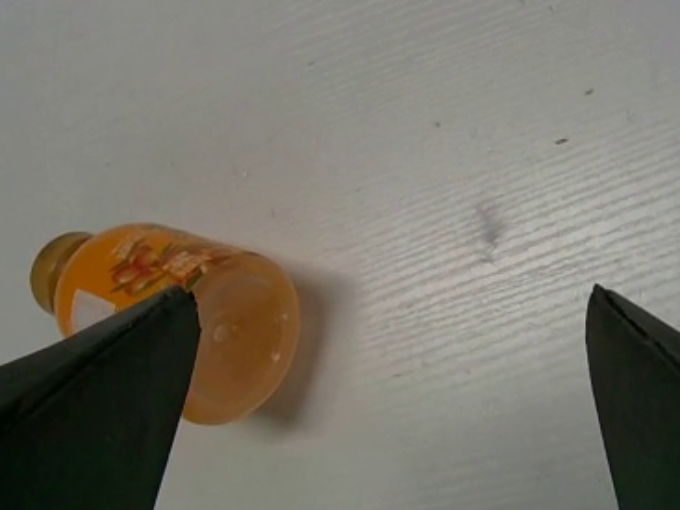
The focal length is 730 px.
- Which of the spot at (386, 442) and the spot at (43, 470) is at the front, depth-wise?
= spot at (43, 470)
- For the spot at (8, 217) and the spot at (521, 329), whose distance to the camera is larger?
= spot at (8, 217)
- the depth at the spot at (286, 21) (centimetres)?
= 33.4
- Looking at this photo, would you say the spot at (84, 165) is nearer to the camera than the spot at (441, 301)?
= nope
